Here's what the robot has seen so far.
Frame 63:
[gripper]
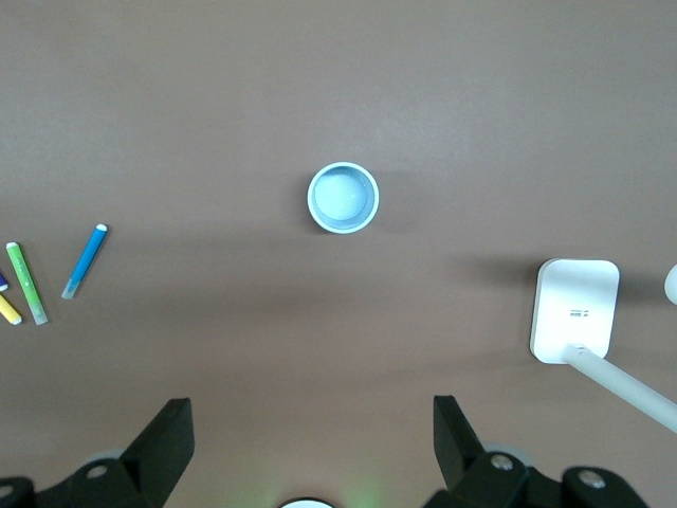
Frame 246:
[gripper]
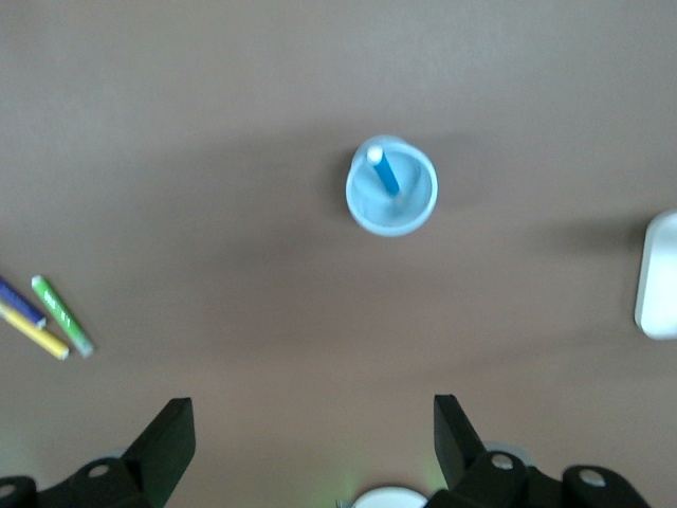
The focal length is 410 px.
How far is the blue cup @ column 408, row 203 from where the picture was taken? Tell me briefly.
It's 0.467 m away.

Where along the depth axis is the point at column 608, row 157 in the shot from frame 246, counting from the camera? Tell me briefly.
Roughly 0.470 m.

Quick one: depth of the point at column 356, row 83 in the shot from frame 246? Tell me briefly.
Estimated at 0.459 m.

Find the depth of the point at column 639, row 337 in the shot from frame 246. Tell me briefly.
I'd say 0.553 m.

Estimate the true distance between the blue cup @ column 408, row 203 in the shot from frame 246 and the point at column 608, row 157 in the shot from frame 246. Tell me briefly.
It's about 0.239 m.

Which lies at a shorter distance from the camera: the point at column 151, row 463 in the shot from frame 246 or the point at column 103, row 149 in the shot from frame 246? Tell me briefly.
The point at column 151, row 463 in the shot from frame 246, I think.

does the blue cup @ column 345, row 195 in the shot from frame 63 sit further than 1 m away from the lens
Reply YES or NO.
NO

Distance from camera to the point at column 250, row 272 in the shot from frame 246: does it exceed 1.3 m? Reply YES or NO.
NO

